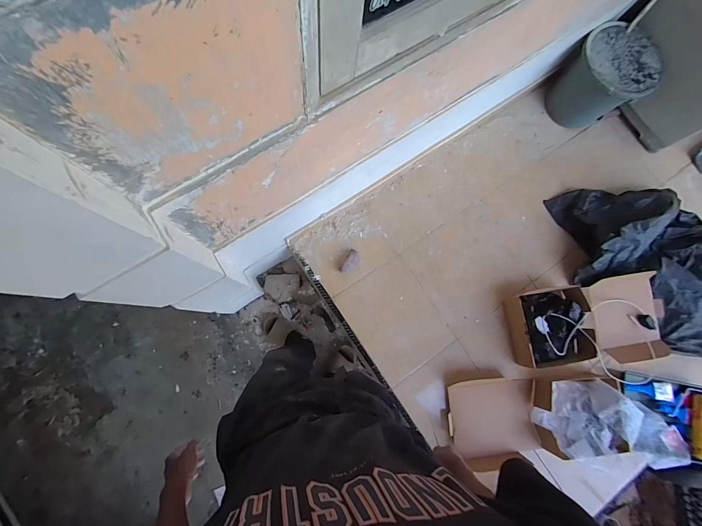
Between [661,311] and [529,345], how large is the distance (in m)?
0.605

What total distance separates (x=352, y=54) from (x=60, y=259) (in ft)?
1.832

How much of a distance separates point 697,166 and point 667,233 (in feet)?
1.608

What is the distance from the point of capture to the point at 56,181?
1.059ft

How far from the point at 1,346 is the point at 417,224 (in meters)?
1.750

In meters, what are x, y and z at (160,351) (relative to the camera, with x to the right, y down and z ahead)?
(-0.810, 0.379, 1.379)

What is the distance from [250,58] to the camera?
408 millimetres

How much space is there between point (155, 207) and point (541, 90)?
1647 mm

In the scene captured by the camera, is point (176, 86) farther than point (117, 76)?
Yes

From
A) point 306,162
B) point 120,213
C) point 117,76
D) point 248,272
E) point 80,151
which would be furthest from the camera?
point 248,272

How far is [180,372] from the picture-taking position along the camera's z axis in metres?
1.391

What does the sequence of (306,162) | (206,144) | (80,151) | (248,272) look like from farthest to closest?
1. (248,272)
2. (306,162)
3. (206,144)
4. (80,151)

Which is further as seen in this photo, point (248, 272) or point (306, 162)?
point (248, 272)

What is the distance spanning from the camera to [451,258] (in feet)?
4.236

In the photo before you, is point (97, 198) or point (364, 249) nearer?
point (97, 198)

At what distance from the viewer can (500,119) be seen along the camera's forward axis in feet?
4.610

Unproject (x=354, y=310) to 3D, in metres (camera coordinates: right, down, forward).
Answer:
(0.014, 0.181, 1.226)

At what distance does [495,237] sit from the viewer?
133.6 centimetres

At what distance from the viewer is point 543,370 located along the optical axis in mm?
1250

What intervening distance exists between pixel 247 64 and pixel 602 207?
57.13 inches

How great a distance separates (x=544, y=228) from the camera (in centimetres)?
135.4

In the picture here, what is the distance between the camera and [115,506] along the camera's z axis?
1.273 metres

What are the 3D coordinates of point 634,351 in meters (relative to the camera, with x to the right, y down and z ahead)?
(1.119, 0.351, 1.277)
